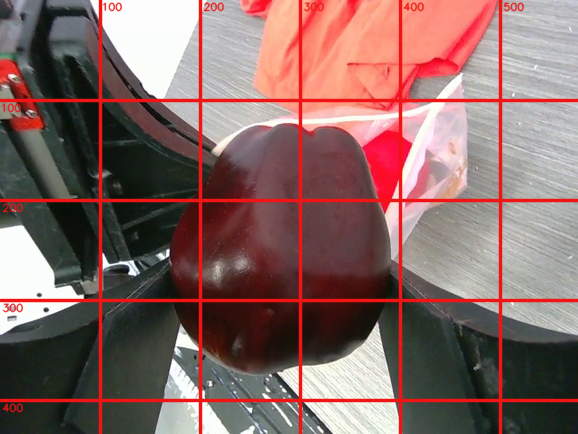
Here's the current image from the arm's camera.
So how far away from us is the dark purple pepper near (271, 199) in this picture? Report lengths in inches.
4.0
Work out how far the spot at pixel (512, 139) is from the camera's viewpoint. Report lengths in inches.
12.2
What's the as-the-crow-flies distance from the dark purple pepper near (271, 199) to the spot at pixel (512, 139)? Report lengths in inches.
11.8
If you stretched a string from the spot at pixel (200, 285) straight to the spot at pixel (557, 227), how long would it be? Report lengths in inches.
12.1
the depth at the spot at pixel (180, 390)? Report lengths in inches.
20.0
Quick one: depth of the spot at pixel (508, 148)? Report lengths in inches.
12.2
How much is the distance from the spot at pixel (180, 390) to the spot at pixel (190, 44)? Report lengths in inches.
21.9
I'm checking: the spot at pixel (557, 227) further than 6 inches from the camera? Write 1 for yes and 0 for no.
1
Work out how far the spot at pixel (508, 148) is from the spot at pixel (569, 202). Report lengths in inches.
2.6
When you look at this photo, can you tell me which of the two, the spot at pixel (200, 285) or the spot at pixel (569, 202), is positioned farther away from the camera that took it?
spot at pixel (569, 202)
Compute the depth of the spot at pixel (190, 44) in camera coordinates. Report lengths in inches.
23.9
